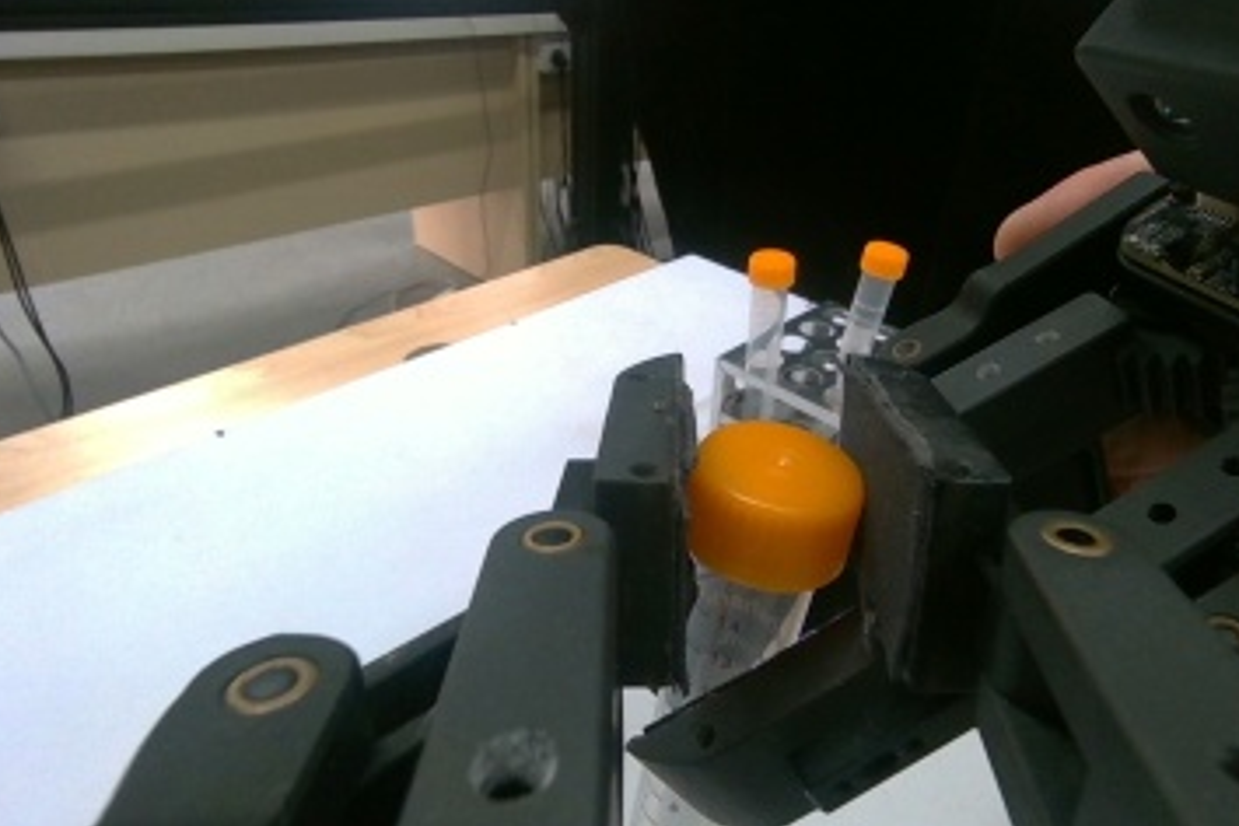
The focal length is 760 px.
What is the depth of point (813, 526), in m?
0.087
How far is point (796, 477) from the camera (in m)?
0.091
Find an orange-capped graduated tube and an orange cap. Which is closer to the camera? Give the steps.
Orange-capped graduated tube: pixel (883, 257), depth ≈ 35.9 cm
Orange cap: pixel (775, 491), depth ≈ 8.9 cm
Comparison: 8.9 < 35.9
Closer to the camera: orange cap
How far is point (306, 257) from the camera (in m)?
2.298
